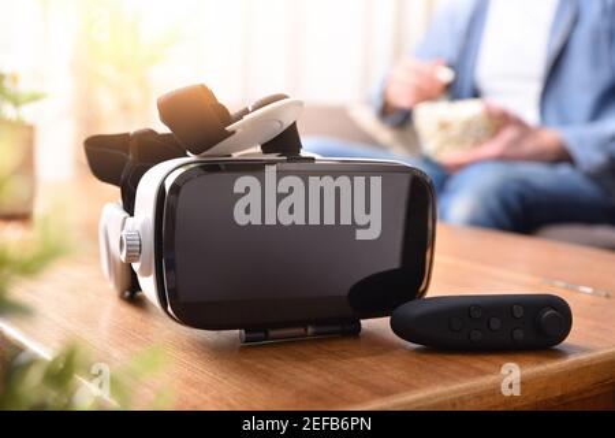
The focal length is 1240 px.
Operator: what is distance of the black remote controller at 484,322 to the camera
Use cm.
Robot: approx. 83.0 centimetres
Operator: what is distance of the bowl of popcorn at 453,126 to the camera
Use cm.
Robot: approx. 227.3 centimetres
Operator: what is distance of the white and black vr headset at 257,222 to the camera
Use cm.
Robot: approx. 83.8 centimetres
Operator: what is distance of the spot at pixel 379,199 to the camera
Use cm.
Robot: approx. 86.9 centimetres
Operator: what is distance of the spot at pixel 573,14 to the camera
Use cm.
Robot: approx. 235.5 centimetres
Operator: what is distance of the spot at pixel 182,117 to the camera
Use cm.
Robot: approx. 83.0 centimetres
